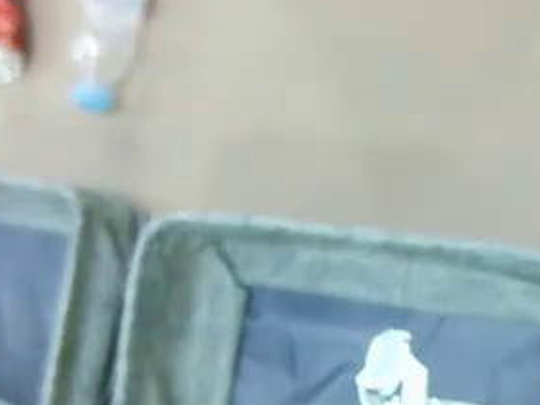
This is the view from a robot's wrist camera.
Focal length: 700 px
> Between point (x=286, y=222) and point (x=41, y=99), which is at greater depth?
point (x=41, y=99)
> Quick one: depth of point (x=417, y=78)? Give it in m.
about 0.47m
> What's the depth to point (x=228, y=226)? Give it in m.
about 0.42m
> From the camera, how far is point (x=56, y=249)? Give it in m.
about 0.58m
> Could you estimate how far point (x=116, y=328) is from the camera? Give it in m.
about 0.51m
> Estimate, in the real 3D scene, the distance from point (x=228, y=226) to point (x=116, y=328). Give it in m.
about 0.15m
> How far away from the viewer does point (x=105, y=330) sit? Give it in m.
about 0.50m
